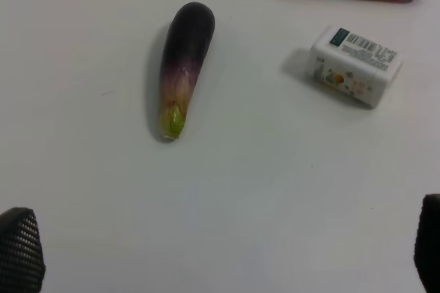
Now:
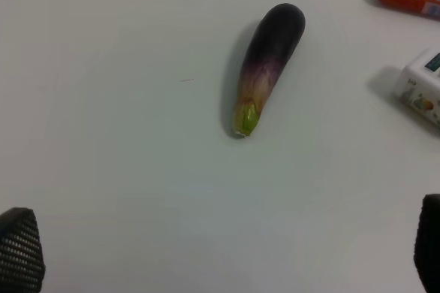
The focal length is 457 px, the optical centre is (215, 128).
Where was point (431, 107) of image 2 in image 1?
[342, 80]
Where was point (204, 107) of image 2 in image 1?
[130, 117]
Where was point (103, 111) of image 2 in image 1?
[25, 140]
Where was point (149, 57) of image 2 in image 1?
[65, 76]
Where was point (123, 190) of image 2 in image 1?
[60, 216]
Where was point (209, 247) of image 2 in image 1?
[157, 254]
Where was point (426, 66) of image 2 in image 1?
[331, 42]
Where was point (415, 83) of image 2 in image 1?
[324, 60]
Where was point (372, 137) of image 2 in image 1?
[294, 118]
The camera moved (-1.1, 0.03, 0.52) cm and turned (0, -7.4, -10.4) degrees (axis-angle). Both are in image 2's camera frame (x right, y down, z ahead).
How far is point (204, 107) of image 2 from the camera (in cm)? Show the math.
Same point in image 1: (130, 117)
Lens distortion: small
With the camera's turn undone = (130, 117) rotated by (0, 7.4, 10.4) degrees = (193, 108)
Disparity in x = 193 - 204 = -11 px
Pixels from centre = 193 - 215 = -22 px
Depth = (focal length * move right - pixels from centre * move ahead) / disparity = (457 * (-1.1) - (-22) * 0.52) / (-11) = (-502.7 - (-11.44)) / (-11) = -491.26 / (-11) = 44.7 cm
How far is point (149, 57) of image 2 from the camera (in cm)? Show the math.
Same point in image 1: (65, 76)
Lens distortion: small
With the camera's turn undone = (65, 76) rotated by (0, 7.4, 10.4) degrees = (139, 57)
Disparity in x = 139 - 149 = -10 px
Pixels from centre = 139 - 215 = -76 px
Depth = (focal length * move right - pixels from centre * move ahead) / disparity = (457 * (-1.1) - (-76) * 0.52) / (-10) = (-502.7 - (-39.52)) / (-10) = -463.18 / (-10) = 46.3 cm
